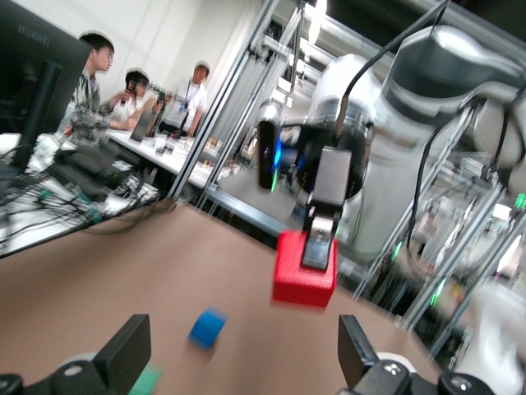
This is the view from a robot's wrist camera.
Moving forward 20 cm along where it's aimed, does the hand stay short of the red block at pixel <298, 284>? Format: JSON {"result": false}
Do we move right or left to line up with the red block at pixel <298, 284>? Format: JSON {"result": "right"}
